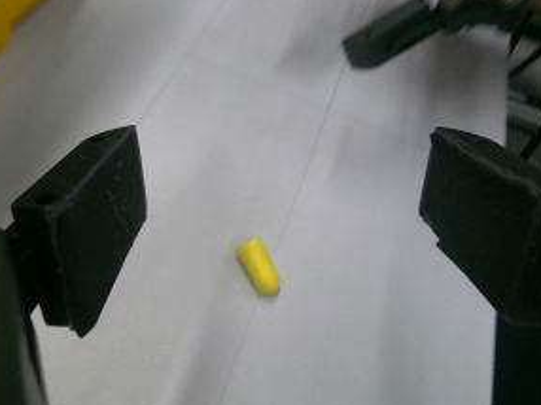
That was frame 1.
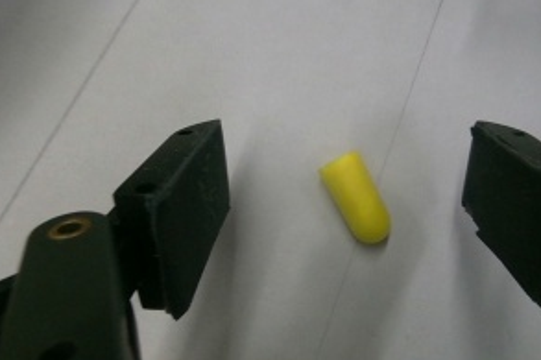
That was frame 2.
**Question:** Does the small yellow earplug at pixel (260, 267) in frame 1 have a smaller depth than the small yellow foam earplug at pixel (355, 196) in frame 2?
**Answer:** no

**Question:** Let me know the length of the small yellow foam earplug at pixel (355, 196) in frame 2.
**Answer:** 2.5cm

